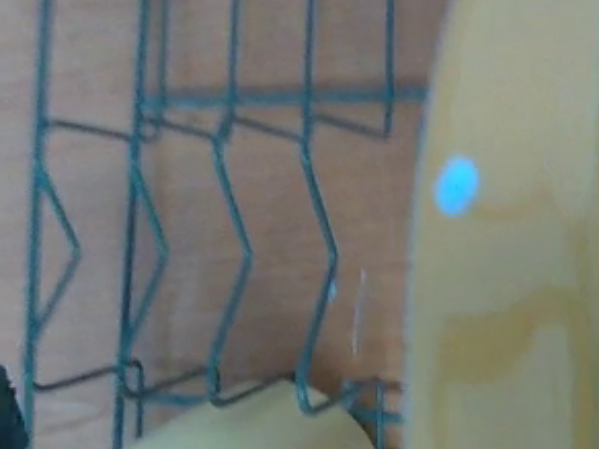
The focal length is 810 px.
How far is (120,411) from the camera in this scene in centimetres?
32.2

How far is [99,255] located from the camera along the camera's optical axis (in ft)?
1.09

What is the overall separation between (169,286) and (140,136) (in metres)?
0.06

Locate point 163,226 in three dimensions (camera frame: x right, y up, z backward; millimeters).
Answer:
(-52, 0, -320)

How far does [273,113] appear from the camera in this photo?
0.30 metres

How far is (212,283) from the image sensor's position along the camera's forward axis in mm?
313

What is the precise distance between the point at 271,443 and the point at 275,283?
0.08 metres

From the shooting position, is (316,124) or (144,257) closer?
(316,124)

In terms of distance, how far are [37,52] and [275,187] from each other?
0.12 meters

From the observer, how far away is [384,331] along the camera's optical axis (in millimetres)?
287

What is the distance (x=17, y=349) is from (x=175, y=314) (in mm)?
74

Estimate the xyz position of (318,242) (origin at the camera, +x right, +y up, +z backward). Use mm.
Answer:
(8, -6, -295)

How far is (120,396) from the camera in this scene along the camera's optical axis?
0.32 metres

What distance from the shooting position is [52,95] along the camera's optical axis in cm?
33.9

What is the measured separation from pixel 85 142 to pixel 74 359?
0.283 feet

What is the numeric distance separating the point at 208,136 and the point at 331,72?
2.13 inches

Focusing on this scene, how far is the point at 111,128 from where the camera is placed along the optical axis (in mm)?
328

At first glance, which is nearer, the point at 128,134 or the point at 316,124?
the point at 316,124

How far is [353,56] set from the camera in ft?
0.94

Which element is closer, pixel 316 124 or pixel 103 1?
pixel 316 124

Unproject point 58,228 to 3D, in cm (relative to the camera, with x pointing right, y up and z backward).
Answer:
(-9.6, -0.1, -33.9)
